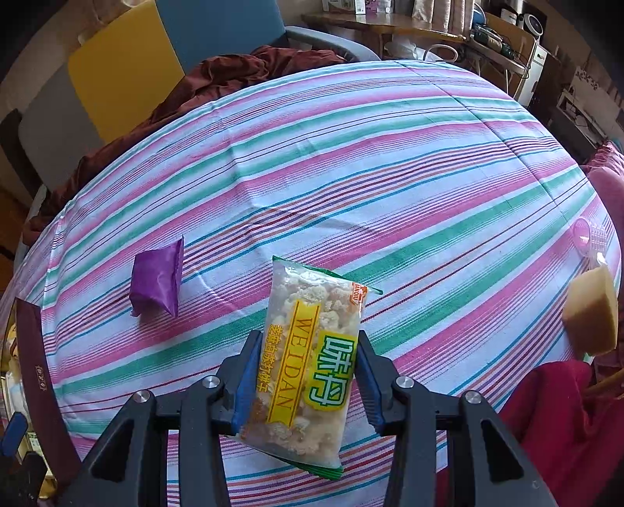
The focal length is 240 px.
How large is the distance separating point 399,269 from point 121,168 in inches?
15.30

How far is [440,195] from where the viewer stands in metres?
0.175

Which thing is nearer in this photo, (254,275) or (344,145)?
(254,275)

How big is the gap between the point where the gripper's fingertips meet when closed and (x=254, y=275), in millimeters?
64

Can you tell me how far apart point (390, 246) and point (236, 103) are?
29.1 cm

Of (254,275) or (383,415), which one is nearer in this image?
(383,415)

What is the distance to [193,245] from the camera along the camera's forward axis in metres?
0.184

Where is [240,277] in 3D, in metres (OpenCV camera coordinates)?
(-0.048, 0.004, 0.168)

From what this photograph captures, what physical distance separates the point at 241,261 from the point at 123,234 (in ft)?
0.521

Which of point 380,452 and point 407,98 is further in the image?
point 407,98

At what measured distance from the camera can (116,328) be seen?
0.162 meters

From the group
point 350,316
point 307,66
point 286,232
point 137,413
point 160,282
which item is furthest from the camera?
point 307,66

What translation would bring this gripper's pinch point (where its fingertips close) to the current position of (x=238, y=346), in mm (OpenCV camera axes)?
(-47, 13, 19)

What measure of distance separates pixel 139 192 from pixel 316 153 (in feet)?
0.695

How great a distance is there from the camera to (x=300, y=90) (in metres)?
0.262

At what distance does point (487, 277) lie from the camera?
0.142 metres

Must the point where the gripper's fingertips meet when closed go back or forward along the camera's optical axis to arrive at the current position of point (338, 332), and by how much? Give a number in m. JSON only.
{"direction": "back", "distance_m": 0.022}

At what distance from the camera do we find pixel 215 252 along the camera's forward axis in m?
0.179

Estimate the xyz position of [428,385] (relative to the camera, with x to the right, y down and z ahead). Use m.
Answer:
(0.074, 0.070, 0.122)

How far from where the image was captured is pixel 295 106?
9.63 inches

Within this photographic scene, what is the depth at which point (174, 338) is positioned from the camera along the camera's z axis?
0.154 m

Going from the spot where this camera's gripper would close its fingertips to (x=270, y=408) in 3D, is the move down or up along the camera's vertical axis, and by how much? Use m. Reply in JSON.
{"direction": "down", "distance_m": 0.026}

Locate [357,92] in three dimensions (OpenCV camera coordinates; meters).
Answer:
(0.067, -0.239, 0.249)

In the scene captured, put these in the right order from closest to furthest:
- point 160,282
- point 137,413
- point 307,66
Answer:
1. point 137,413
2. point 160,282
3. point 307,66

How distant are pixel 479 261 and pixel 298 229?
0.142 m

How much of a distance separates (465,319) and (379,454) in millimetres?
103

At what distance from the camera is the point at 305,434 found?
0.092 metres
